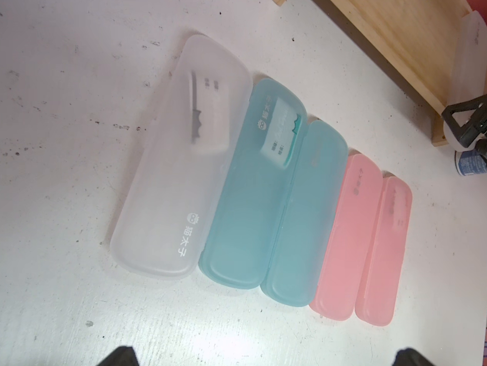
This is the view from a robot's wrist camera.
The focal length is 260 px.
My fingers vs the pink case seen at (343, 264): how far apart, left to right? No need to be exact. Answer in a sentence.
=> The arm's lateral step to align the jaws with the pink case seen at (343, 264) is 100mm to the right.
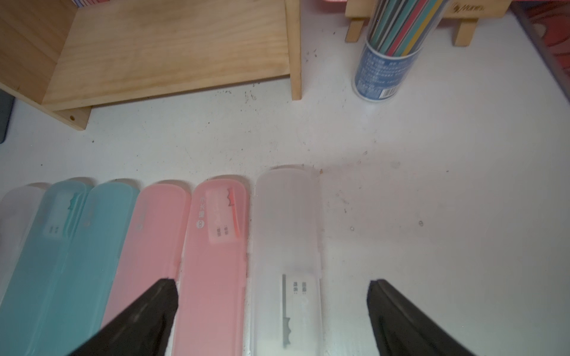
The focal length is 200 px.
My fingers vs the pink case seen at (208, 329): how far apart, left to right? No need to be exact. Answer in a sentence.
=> The arm's lateral step to align the jaws with the pink case seen at (208, 329) is 77mm to the left.
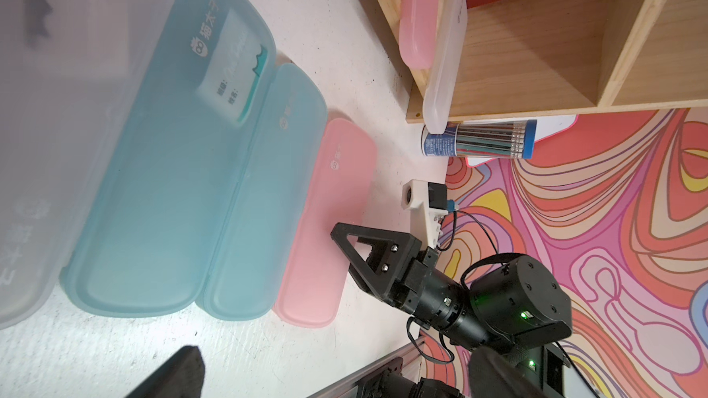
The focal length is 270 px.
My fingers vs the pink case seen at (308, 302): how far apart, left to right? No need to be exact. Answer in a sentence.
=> The arm's lateral step to align the jaws with the pink case seen at (308, 302) is 40mm to the left.
